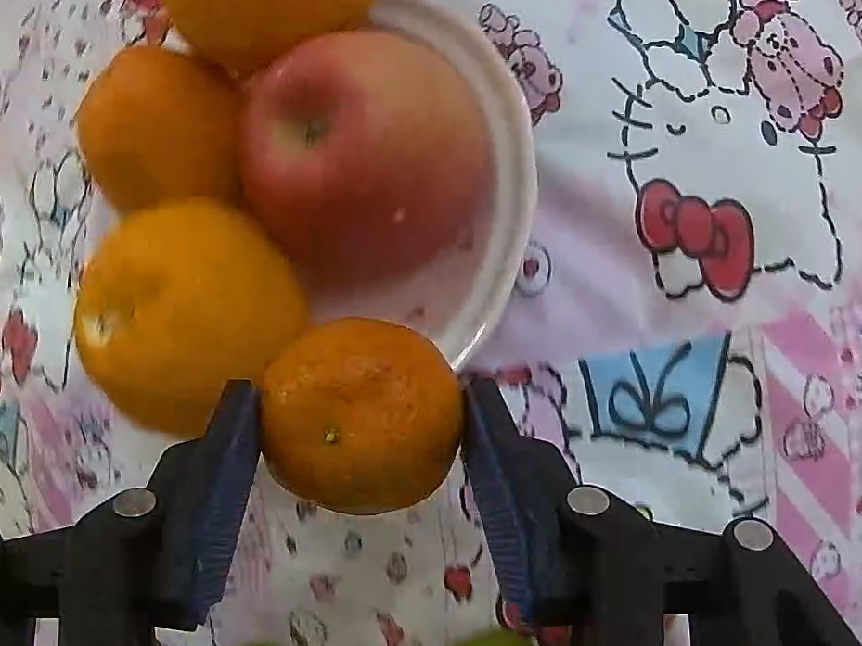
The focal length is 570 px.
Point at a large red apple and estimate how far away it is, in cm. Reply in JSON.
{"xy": [365, 158], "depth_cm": 15.7}
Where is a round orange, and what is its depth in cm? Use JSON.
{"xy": [360, 404], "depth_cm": 11.7}
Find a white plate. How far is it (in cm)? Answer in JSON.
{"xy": [453, 299], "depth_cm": 18.7}
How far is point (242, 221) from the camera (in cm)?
18.1
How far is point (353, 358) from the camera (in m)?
0.121
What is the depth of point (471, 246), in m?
0.189
